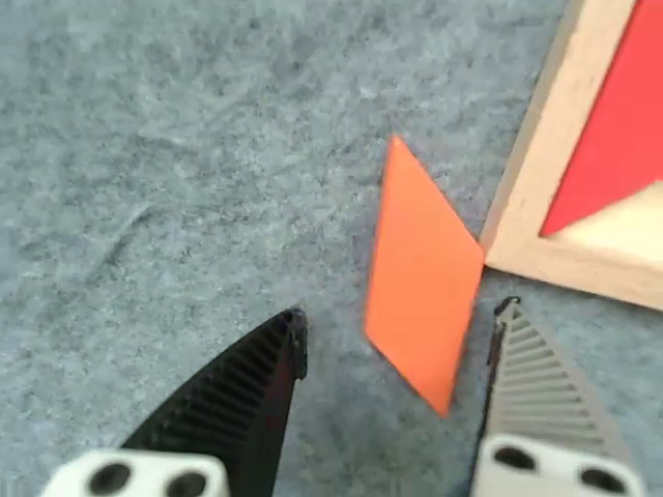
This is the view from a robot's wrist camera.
> the depth at point (606, 480), in centimetres?
~6.8 cm
> is point (506, 217) closer than 8 cm to the camera
(yes/no)
no
> please estimate depth for point (201, 308)
I need it in centimetres.
~12.8 cm
> Relative to point (546, 19), how far back does point (367, 338) sit, in centimetres?
~3.0 cm
> please estimate depth for point (638, 59)
I need it in centimetres.
~9.3 cm
> Checking: how far is point (546, 19) from point (367, 338), in centimetres?
~8.7 cm
> For this image, determine the depth of point (261, 159). I need it in centimetres.
~11.3 cm
> Not the pixel distance, the real one: how far is point (201, 308) from point (506, 217), in centimetres?
~8.2 cm
